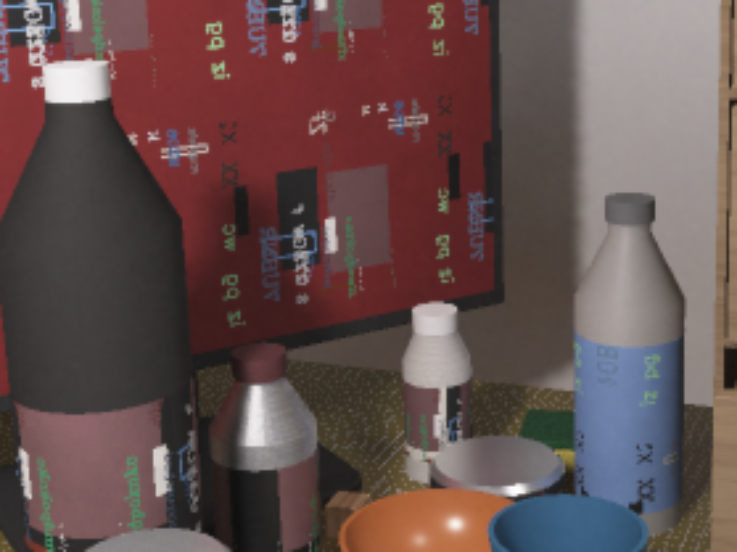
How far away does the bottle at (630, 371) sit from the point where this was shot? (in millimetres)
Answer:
About 801 millimeters from the camera.
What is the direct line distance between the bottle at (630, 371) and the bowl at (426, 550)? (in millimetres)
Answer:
About 158 millimeters apart.
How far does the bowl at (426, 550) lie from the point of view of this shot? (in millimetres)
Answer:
It's about 809 millimeters away.
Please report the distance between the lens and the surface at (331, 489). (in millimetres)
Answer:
Estimated at 891 millimeters.
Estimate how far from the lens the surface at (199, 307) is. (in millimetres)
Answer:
Roughly 900 millimeters.
